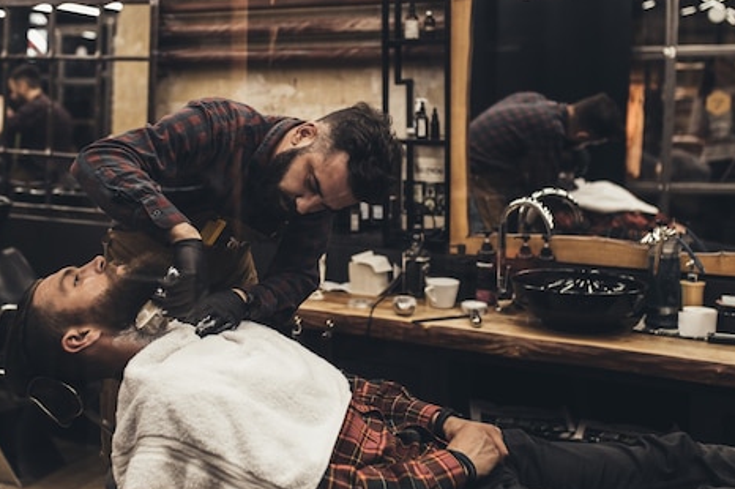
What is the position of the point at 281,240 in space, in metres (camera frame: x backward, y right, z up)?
(-2.28, -0.21, 0.01)

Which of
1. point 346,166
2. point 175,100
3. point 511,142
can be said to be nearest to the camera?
point 346,166

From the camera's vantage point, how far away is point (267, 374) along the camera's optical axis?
2056 millimetres

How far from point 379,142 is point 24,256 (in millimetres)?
1280

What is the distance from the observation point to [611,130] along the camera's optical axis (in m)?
3.06

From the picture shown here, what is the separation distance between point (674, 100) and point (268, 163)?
148 centimetres

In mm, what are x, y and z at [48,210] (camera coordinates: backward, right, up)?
(-2933, -1026, 109)

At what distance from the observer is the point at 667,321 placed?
2.93 m

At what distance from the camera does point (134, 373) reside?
1.91 metres

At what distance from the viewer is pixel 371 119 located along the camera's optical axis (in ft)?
7.37

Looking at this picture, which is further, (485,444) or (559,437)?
(559,437)

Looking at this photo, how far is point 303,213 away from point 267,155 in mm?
174

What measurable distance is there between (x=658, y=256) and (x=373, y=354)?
971 mm

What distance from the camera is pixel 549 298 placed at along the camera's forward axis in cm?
283

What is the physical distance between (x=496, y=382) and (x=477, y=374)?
7cm

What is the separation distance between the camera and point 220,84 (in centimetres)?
301

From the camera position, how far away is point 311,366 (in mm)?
2235

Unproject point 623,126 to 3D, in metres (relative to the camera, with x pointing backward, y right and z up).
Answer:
(-3.03, 0.84, 0.38)

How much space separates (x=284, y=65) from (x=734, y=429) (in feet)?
6.01

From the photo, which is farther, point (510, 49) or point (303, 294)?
point (510, 49)

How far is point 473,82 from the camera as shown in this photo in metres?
3.26

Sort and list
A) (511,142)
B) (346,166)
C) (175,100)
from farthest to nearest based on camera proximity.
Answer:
(511,142), (175,100), (346,166)

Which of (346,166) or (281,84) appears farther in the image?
(281,84)
